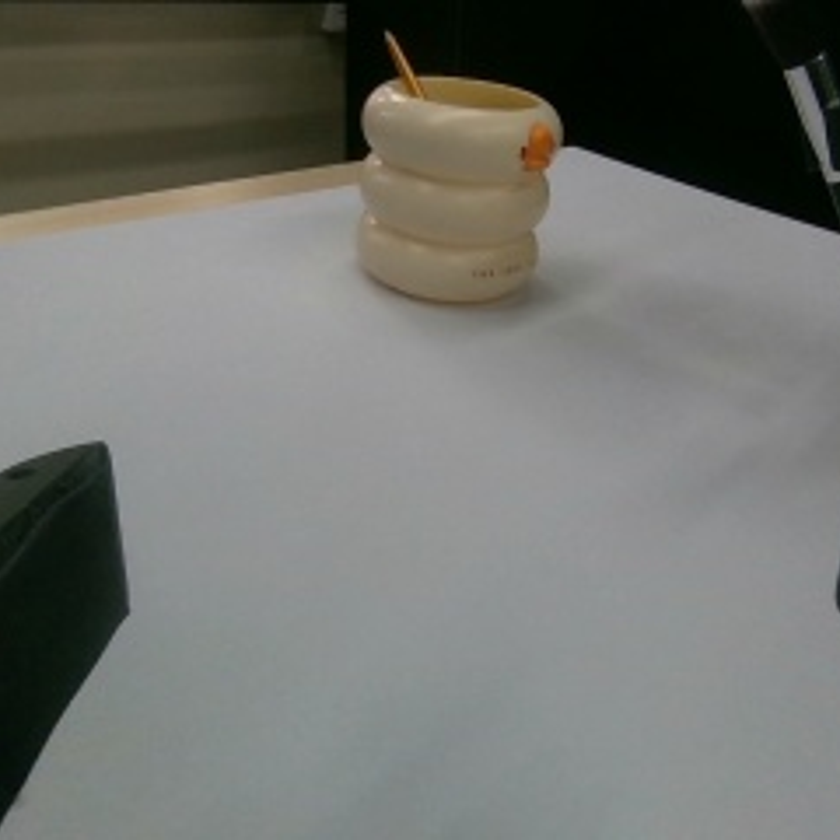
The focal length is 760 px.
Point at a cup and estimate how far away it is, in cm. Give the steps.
Location: (467, 141)
Opposite edges: (363, 187), (548, 193)
Span in the image = sqrt((548 - 363)^2 + (193 - 187)^2) = 185 px
Real span ≈ 9.3 cm
Distance = focal length * real span / span in the image = 760 * 9.3 / 185 = 38.2 cm
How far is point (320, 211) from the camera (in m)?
0.503
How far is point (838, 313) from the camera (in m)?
0.446
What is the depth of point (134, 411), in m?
0.294
